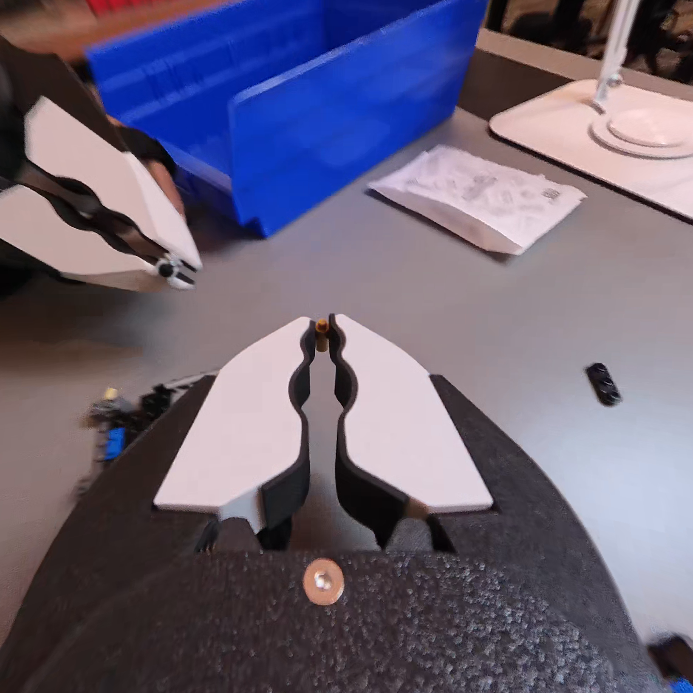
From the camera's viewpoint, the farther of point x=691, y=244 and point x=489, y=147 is point x=489, y=147.
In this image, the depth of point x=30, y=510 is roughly 160 mm.
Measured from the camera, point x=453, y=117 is 369 mm away.
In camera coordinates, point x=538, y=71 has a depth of 422 mm.
